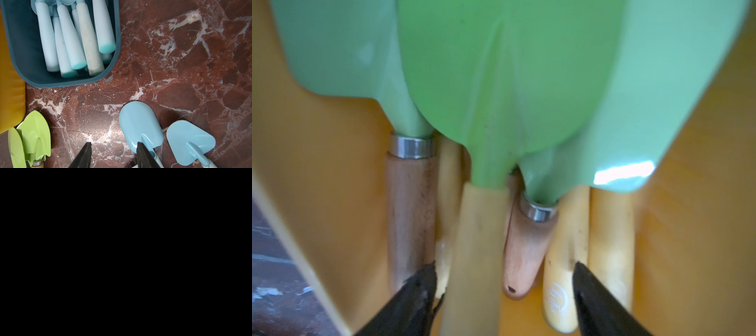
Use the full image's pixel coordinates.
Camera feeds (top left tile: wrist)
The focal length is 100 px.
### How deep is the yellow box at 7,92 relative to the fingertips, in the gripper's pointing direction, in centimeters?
10 centimeters more.

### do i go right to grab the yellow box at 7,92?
no

